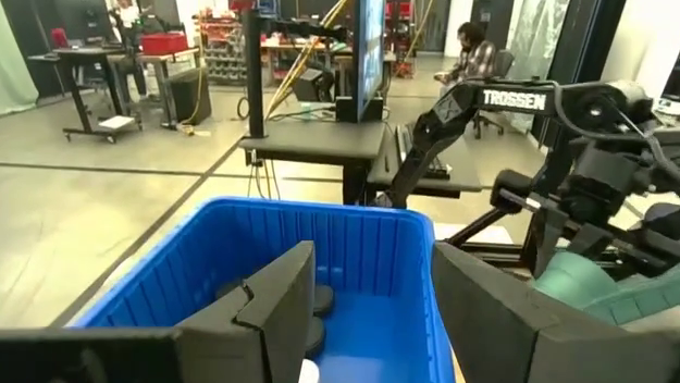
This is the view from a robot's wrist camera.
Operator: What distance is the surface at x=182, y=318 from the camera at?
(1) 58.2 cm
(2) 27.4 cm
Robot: (1) 58.2 cm
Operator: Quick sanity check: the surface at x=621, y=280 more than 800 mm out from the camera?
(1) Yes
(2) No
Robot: (2) No
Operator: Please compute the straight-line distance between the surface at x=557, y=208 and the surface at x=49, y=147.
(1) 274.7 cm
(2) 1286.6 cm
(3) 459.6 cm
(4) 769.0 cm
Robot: (3) 459.6 cm
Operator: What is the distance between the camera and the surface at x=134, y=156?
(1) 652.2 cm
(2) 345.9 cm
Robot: (2) 345.9 cm
